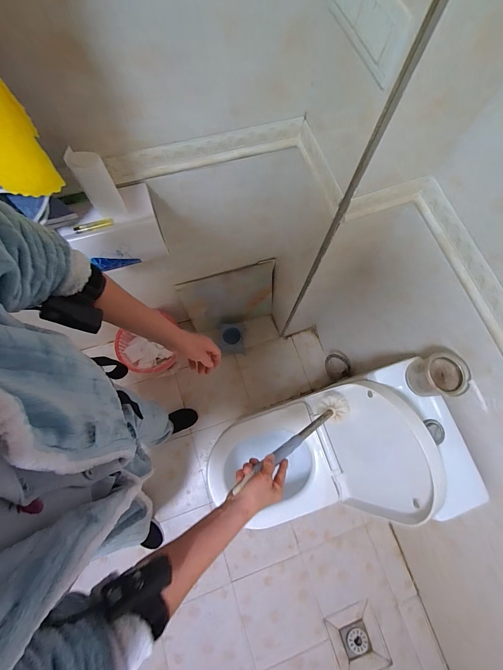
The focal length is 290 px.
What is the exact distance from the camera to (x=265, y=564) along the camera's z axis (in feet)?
3.994

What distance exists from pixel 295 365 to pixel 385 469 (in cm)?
63.8

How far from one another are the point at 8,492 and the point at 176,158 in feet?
2.072

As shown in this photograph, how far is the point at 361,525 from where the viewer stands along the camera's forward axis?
4.022ft

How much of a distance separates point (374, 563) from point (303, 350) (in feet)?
3.086

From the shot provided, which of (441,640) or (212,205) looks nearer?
(212,205)

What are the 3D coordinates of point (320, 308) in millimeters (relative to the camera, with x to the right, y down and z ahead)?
(262, -99, 1095)

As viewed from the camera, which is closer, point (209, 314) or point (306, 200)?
point (306, 200)

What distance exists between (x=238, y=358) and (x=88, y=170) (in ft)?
3.469

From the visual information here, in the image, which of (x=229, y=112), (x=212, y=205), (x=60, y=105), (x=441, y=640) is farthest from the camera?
(x=441, y=640)

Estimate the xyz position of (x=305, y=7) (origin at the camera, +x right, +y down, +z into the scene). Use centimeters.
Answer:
(8.5, -51.9, 45.9)

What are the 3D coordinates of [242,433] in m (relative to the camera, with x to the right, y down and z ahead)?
(-0.030, 0.329, 0.970)

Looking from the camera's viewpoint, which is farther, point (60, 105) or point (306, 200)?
point (306, 200)

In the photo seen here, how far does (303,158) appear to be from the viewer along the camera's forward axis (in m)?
0.717

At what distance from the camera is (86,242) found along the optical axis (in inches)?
23.63

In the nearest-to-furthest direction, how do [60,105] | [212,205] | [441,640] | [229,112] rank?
1. [60,105]
2. [229,112]
3. [212,205]
4. [441,640]

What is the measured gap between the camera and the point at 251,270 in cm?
115.2

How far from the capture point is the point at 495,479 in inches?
25.70

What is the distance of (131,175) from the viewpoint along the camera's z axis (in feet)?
2.011

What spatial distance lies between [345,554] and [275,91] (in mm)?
1579

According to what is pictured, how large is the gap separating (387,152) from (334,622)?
63.35 inches

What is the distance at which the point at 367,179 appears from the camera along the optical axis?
21.06 inches

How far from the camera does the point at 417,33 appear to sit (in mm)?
336
